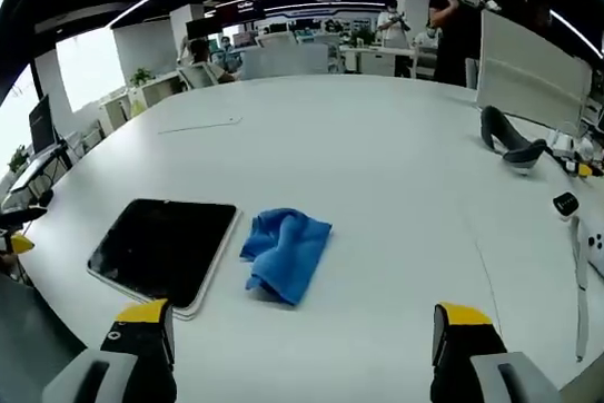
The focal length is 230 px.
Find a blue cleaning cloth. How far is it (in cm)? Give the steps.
Position in the image: (284, 245)
Endpoints: (247, 240), (316, 266)
Apparent size = √((316 - 247)² + (266 - 240)²) = 74 px
Actual size ≈ 8.1 cm
Distance from the camera = focal length × actual size / apparent size = 230 × 8.1 / 74 = 25.2 cm
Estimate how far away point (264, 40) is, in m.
1.449
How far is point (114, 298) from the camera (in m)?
0.216
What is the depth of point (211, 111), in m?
0.710
